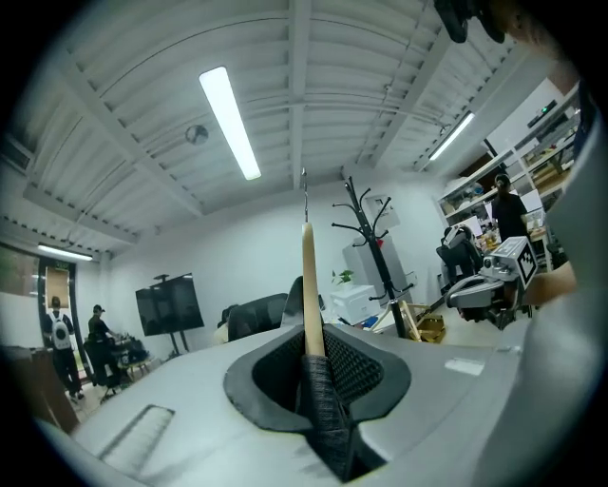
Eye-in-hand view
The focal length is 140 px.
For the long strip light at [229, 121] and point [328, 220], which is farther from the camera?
point [328, 220]

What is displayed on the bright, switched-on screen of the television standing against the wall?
Nothing; the screen is dark.

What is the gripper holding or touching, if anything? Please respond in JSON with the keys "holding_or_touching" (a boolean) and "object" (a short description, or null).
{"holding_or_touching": true, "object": "a slender stick-like item with a pale, wood-coloured section, a dark lower end and a thin metal tip"}

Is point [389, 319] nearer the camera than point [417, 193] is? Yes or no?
yes

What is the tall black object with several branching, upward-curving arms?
A coat rack.

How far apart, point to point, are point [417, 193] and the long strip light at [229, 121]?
approx. 10ft

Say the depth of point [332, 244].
approx. 7ft

